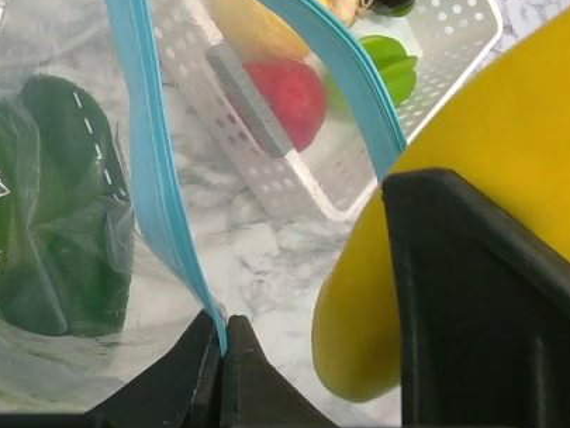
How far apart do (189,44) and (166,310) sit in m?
0.177

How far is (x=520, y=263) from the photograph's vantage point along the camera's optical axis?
3.59 inches

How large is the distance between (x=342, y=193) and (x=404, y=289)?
33.9 cm

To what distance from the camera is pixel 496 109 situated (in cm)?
9.7

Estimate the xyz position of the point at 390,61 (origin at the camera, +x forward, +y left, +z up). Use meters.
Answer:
(0.495, -0.090, 0.131)

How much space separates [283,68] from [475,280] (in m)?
0.315

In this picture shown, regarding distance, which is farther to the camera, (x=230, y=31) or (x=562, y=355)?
(x=230, y=31)

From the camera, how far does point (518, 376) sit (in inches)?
3.70

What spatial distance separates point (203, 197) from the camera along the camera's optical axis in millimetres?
415

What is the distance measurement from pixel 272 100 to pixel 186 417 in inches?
12.84

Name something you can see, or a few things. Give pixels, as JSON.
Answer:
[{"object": "clear zip-top bag", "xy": [3, 196]}]

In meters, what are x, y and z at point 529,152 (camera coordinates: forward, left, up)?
(0.095, -0.040, 0.010)

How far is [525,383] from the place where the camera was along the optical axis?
0.093 metres

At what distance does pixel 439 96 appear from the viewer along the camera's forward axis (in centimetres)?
49.7

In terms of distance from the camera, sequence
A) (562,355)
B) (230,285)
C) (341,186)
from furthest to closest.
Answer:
(341,186) > (230,285) > (562,355)

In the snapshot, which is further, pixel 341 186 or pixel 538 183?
pixel 341 186

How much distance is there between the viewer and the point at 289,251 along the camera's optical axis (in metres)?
0.460

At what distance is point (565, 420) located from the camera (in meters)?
0.089
